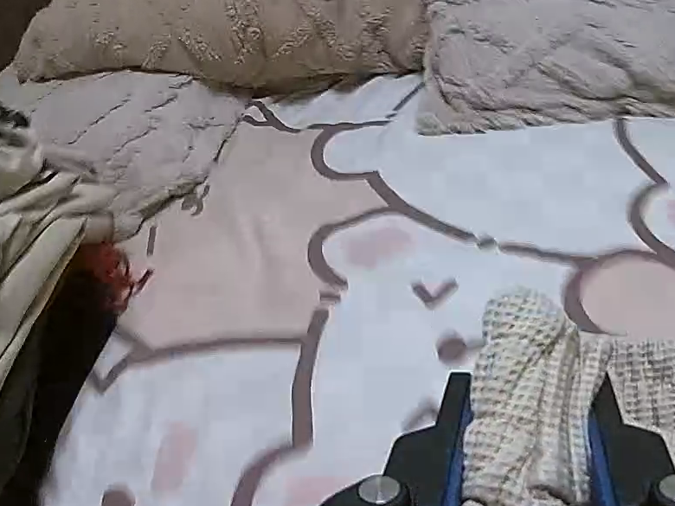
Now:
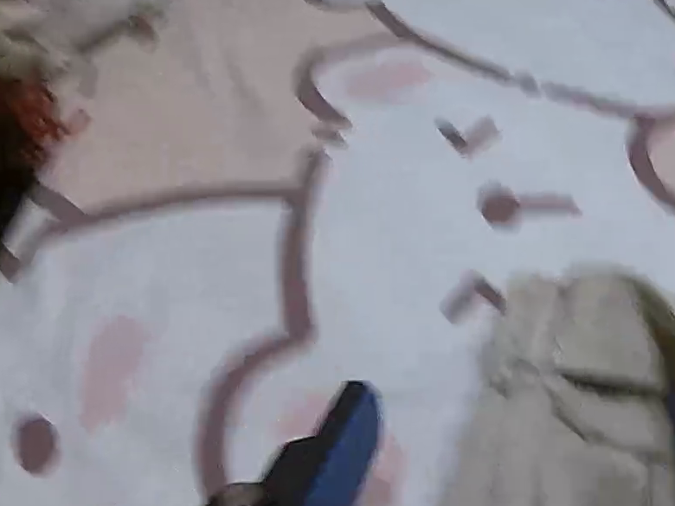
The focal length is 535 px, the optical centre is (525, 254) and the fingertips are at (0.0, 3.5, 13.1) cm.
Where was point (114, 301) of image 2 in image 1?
[176, 412]
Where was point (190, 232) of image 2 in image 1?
[231, 367]
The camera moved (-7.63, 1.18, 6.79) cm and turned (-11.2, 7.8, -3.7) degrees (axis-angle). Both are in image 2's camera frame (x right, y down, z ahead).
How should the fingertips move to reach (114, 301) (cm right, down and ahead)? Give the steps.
In image 1: (176, 412)
Lens distortion: too large to triangulate
Depth by eye ≈ 17.9 cm
Right of the camera ≈ -17.6 cm
Down from the camera ≈ 2.0 cm
From the fingertips = (right, down, depth) − fingertips = (-17.6, 2.0, 17.9) − (0.0, 3.5, 13.1) = (-17.6, -1.5, 4.8) cm
Between the fingers? no
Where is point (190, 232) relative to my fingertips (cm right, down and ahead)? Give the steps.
In image 1: (231, 367)
Lens distortion: too large to triangulate
Depth by eye ≈ 20.6 cm
Right of the camera ≈ -15.0 cm
Down from the camera ≈ -1.0 cm
From the fingertips = (right, down, depth) − fingertips = (-15.0, -1.0, 20.6) − (0.0, 3.5, 13.1) = (-15.0, -4.5, 7.5) cm
Between the fingers? no
